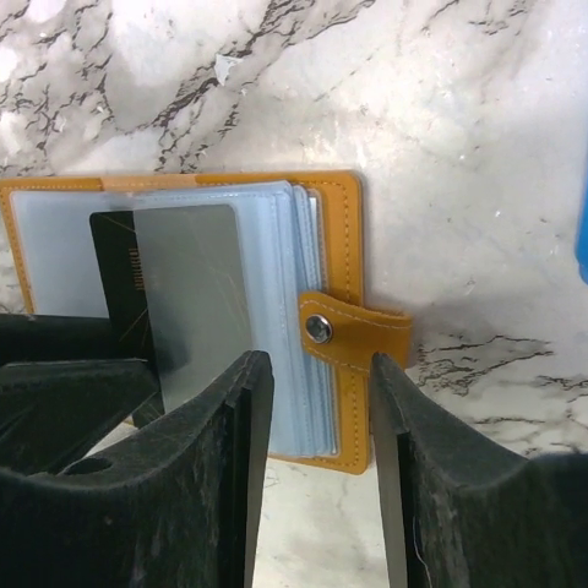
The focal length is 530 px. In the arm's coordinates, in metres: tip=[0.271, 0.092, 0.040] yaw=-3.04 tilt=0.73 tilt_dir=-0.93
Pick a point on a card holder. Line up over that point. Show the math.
Card holder: at (368, 331)
Going straight down, the gripper lands at: (348, 341)
Gap right in the image ≈ 0.006 m
Gap up in the image ≈ 0.004 m
Image right, in the arm's axes = (cos(yaw), sin(yaw)) = (cos(-3.04), sin(-3.04)) = (-0.995, -0.101)
Image up, in the arm's axes = (-sin(yaw), cos(yaw)) = (0.101, -0.995)
Move = gap right × image right + gap up × image up = 0.006 × (-0.995, -0.101) + 0.004 × (0.101, -0.995) = (-0.006, -0.005) m
Goal = tip + move = (0.271, 0.092) + (-0.006, -0.005) = (0.265, 0.087) m
Distance to move = √((-0.006)² + (-0.005)²) = 0.008 m
Already lined up (within 0.02 m)? 0.008 < 0.02, so yes
